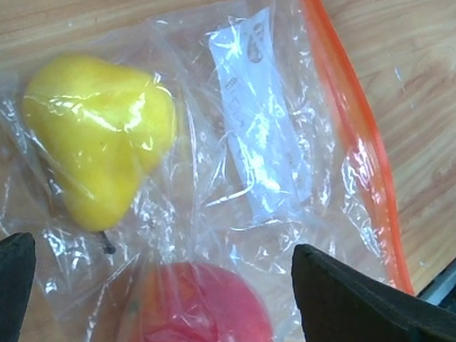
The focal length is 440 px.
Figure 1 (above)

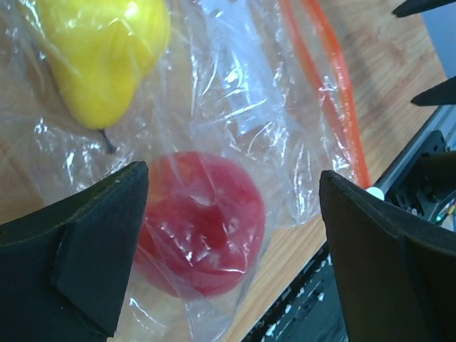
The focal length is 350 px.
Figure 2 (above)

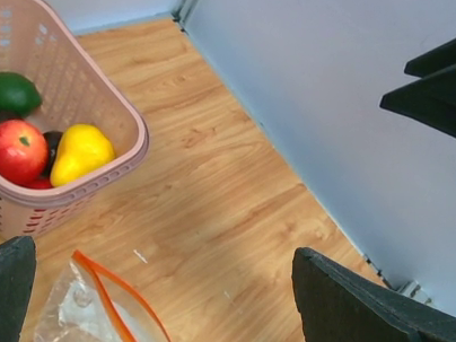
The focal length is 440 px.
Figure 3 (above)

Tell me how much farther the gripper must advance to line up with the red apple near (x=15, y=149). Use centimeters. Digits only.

28.5

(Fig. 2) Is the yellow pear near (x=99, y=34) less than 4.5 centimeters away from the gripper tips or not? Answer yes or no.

no

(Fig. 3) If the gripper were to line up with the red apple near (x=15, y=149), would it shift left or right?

left

